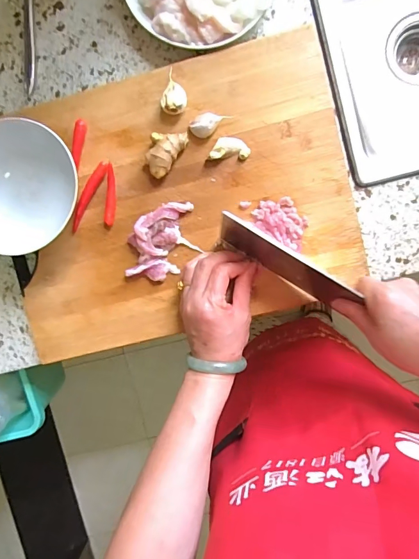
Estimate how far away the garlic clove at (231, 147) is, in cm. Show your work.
Edges: (208, 153), (250, 152)
Physical size ~ 4.6 cm
Size in the image = sqrt((250 - 208)**2 + (153 - 152)**2) = 42 px
Focal length ~ 390 px
Depth = focal length * physical size / size in the image = 390 * 4.6 / 42 = 42.7 cm
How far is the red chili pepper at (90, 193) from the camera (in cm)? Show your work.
Edges: (107, 164), (72, 230)
Physical size ~ 8.5 cm
Size in the image = sqrt((107 - 72)**2 + (230 - 164)**2) = 75 px
Depth = focal length * physical size / size in the image = 390 * 8.5 / 75 = 44.2 cm
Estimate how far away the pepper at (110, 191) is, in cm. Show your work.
Edges: (111, 164), (108, 228)
Physical size ~ 7.2 cm
Size in the image = sqrt((111 - 108)**2 + (228 - 164)**2) = 64 px
Depth = focal length * physical size / size in the image = 390 * 7.2 / 64 = 43.9 cm
